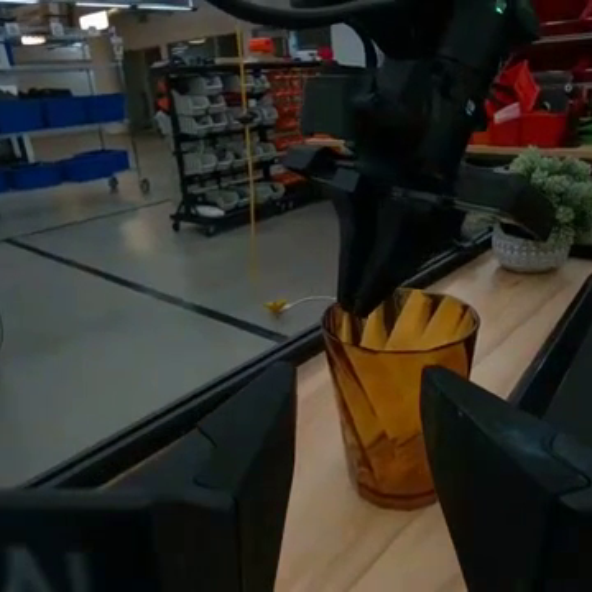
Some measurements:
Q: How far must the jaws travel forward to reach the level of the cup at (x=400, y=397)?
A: Along the gripper's pointing direction, the cup at (x=400, y=397) lies ahead of the fingertips by 15.6 cm.
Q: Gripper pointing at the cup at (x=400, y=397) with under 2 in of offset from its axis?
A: nope
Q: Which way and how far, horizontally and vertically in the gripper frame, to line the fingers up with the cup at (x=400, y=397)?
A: The alignment correction needed for the cup at (x=400, y=397) in the gripper's frame is 3.3 cm right and 9.1 cm down.
